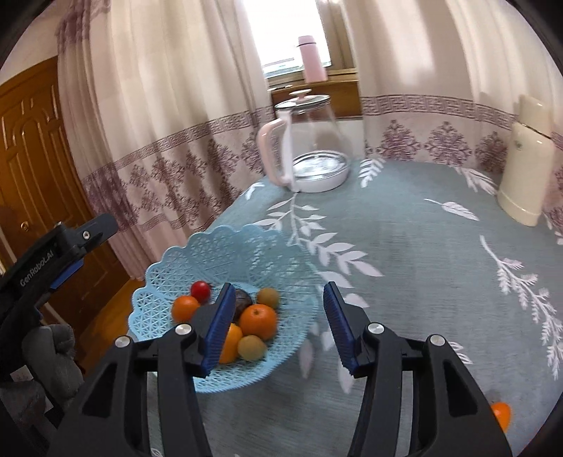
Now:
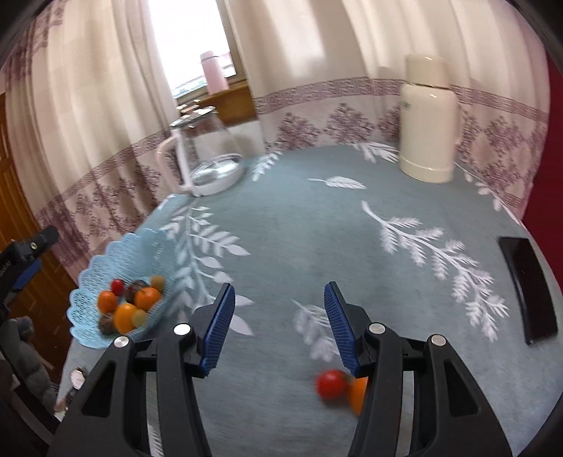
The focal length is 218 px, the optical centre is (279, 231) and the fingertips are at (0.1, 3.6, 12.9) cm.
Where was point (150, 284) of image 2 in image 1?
[257, 297]
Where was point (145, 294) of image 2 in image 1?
[259, 314]
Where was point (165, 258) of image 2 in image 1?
[269, 264]
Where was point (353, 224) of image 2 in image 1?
[476, 259]
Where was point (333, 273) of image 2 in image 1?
[465, 309]
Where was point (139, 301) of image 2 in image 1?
[250, 323]
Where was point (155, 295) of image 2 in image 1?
[271, 316]
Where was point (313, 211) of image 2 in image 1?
[439, 237]
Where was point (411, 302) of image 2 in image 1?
[518, 343]
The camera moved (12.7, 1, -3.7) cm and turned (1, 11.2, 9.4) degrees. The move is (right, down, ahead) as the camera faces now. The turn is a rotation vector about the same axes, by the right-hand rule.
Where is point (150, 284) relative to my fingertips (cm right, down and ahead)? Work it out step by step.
Match in image 1: (257, 297)
Lens distortion: too large to triangulate
Depth ≈ 26.1 cm
Right of the camera ≈ -18.2 cm
Down from the camera ≈ 7.4 cm
Offset = (right, down, depth) − fingertips = (-18.2, 7.4, 26.1) − (0.1, 3.6, 12.9) = (-18.3, 3.8, 13.2) cm
Between the fingers? no
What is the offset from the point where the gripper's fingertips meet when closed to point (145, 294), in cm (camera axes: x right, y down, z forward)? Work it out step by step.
Match in image 1: (259, 314)
Lens distortion: too large to triangulate
Depth ≈ 23.1 cm
Right of the camera ≈ -17.1 cm
Down from the camera ≈ 8.0 cm
Offset = (right, down, depth) − fingertips = (-17.1, 8.0, 23.1) − (0.1, 3.6, 12.9) = (-17.2, 4.4, 10.2) cm
Between the fingers? no
